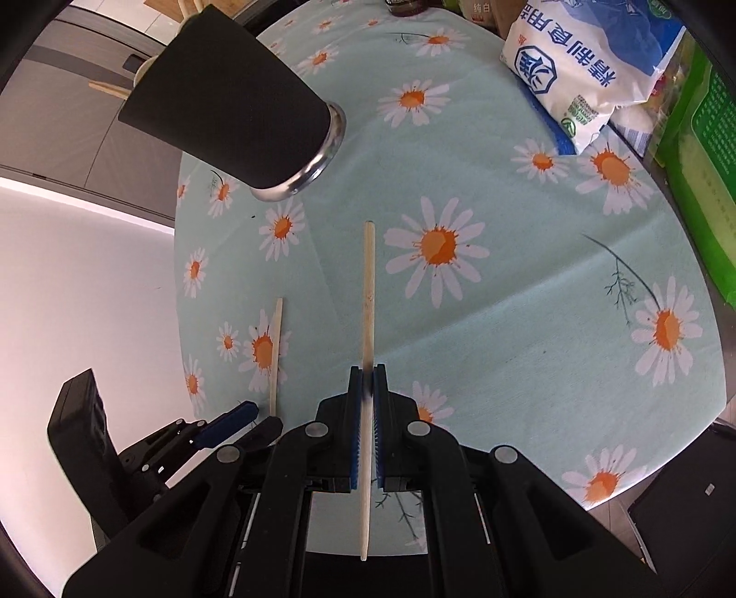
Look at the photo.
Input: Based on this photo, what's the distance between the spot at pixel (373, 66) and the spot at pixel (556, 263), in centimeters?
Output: 24.9 cm
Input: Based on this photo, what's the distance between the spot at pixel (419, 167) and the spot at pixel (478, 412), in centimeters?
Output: 16.0 cm
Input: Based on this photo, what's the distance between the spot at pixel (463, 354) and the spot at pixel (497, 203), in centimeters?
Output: 9.2 cm
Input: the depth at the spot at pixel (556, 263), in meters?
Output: 0.130 m
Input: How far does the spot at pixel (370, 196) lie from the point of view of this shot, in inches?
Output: 7.5 in
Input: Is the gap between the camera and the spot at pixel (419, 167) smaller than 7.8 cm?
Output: no
